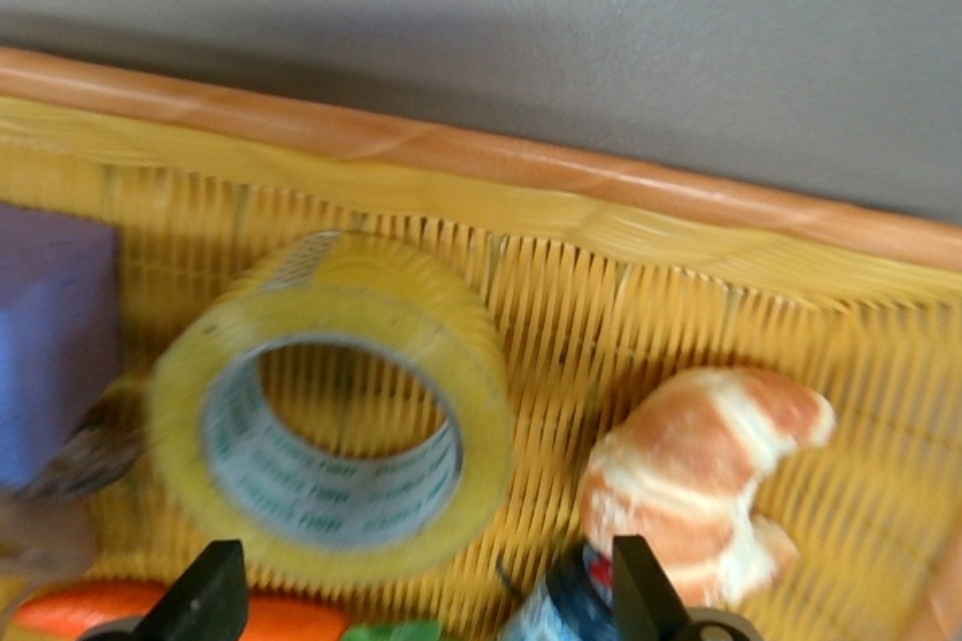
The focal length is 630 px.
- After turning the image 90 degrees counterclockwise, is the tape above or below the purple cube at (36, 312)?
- Above
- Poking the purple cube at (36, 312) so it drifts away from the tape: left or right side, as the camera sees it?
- Right
